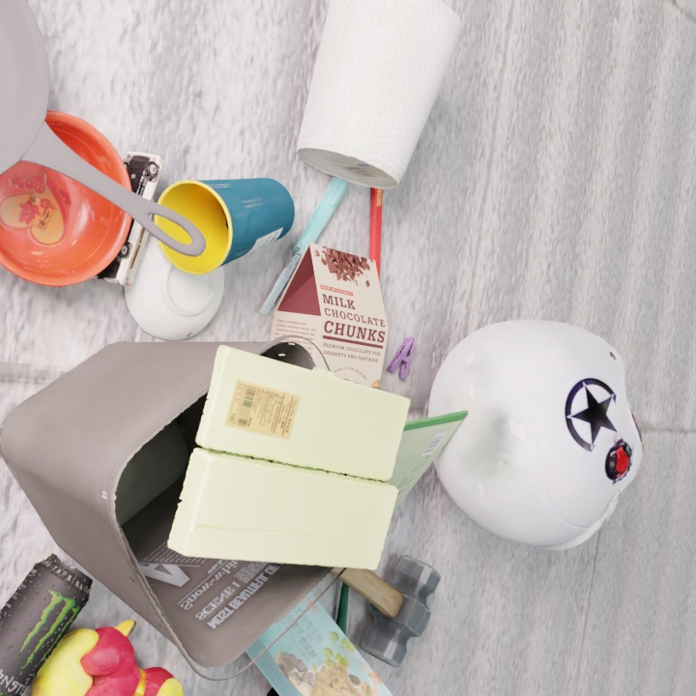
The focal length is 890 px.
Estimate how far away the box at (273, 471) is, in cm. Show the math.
Edge pixels: (321, 369), (270, 563)
Actual size ≈ 13.8 cm
Size in pixels = √((321 − 270)² + (563 − 369)²) = 201 px
Distance from the camera = focal length × actual size / size in pixels = 890 × 13.8 / 201 = 61.1 cm
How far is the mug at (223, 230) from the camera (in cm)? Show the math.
Edge pixels: (155, 220), (293, 220)
Actual size ≈ 12.1 cm
Size in pixels = 293 − 155 = 138 px
Distance from the camera = focal length × actual size / size in pixels = 890 × 12.1 / 138 = 78.0 cm
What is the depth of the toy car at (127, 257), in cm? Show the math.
Edge pixels: (144, 152), (113, 283)
Actual size ≈ 11.2 cm
Size in pixels = √((144 − 113)² + (283 − 152)²) = 135 px
Distance from the camera = focal length × actual size / size in pixels = 890 × 11.2 / 135 = 73.8 cm
